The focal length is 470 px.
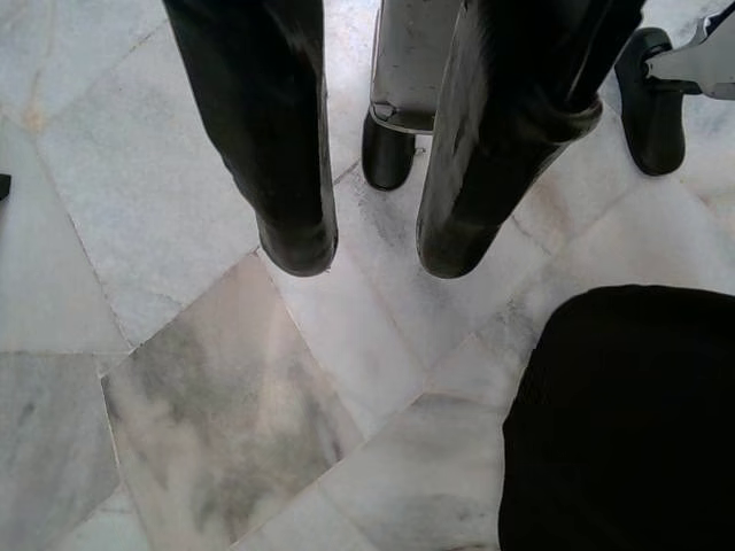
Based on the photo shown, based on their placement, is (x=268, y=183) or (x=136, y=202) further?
(x=136, y=202)

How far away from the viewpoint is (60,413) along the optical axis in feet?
2.01

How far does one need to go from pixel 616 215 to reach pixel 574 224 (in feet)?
0.19

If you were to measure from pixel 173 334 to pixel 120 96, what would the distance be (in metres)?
0.32

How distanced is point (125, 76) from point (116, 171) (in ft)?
0.41

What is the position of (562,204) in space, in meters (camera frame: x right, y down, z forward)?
(0.261, -0.087, 0.615)

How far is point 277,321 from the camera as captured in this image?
2.024 feet

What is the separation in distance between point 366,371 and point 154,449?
0.995 feet

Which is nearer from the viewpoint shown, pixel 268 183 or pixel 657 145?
pixel 268 183

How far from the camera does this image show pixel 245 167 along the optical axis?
64mm

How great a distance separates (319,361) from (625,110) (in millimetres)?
509

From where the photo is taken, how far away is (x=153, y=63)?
23.92 inches

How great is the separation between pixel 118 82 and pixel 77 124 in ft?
0.25

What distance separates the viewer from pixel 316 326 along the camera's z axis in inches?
24.27

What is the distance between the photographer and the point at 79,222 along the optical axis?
0.61m

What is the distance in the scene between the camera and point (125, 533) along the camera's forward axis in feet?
2.04

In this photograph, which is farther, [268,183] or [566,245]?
[566,245]

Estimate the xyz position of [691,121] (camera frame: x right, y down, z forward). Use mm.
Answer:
(427, -195, 604)

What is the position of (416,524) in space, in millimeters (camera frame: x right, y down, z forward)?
(68, 344, 625)

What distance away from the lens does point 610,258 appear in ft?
2.03

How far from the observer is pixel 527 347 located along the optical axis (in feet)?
2.02
